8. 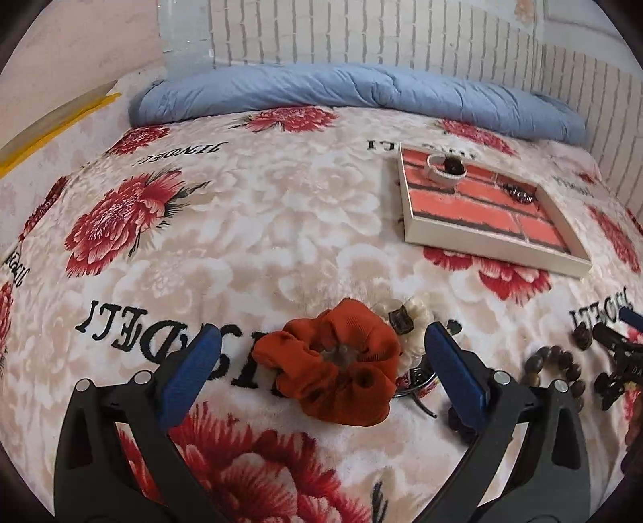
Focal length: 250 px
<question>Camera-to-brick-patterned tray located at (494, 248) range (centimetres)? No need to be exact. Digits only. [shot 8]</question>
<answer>24</answer>
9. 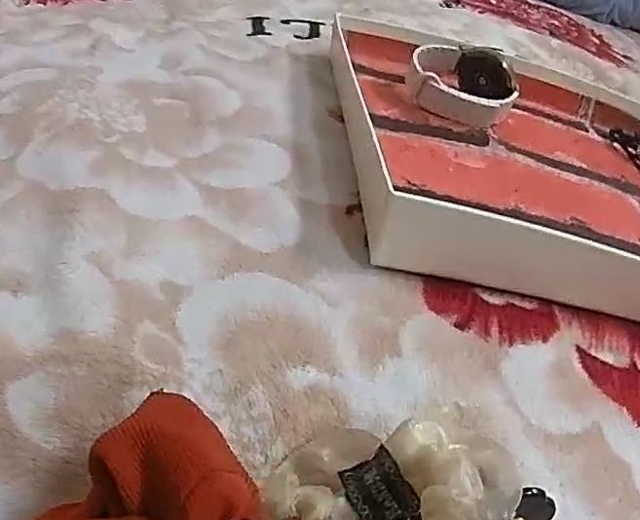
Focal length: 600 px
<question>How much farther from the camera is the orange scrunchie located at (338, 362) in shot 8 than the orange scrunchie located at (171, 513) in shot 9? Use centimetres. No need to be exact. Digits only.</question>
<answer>4</answer>
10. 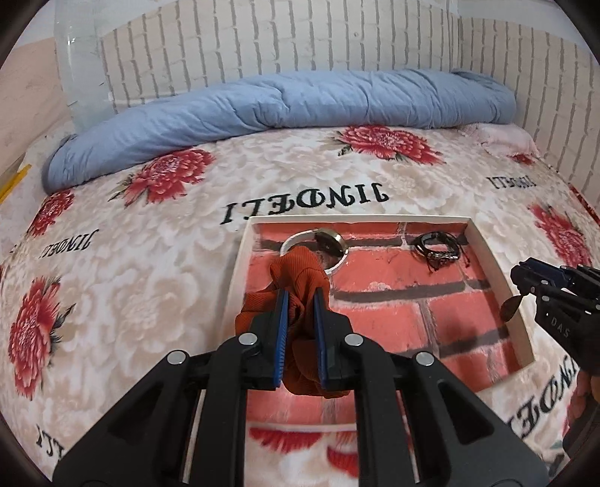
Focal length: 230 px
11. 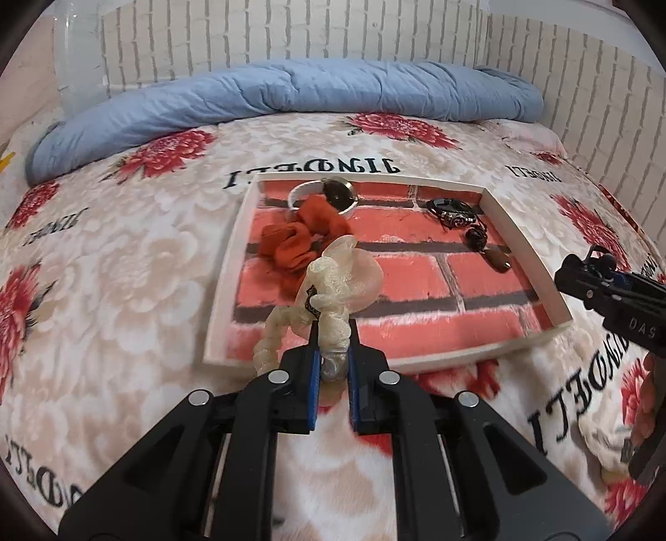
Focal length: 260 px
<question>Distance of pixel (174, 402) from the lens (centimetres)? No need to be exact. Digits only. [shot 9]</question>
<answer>13</answer>
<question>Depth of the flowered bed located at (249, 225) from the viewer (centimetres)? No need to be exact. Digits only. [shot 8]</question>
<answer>28</answer>
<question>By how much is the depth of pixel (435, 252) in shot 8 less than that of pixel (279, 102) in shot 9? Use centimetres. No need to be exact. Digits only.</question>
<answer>9</answer>
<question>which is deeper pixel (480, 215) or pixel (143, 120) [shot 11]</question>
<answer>pixel (143, 120)</answer>
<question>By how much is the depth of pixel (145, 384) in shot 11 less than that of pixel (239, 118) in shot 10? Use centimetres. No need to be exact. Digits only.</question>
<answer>43</answer>
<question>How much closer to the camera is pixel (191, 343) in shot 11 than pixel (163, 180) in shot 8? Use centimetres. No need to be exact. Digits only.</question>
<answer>20</answer>
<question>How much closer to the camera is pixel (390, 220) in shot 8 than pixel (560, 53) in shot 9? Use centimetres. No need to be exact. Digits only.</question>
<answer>28</answer>
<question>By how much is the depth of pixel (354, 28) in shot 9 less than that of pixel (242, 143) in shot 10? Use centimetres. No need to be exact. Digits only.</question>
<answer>16</answer>
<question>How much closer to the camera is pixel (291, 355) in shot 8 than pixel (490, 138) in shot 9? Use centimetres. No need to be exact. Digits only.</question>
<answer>23</answer>
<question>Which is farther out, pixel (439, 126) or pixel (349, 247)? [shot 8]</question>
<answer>pixel (439, 126)</answer>
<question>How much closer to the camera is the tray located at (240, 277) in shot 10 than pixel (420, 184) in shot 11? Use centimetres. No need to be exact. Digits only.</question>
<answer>8</answer>
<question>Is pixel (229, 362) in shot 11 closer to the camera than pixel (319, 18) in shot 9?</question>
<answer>Yes.</answer>
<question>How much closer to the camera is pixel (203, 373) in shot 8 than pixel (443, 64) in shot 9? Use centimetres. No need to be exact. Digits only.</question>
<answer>31</answer>
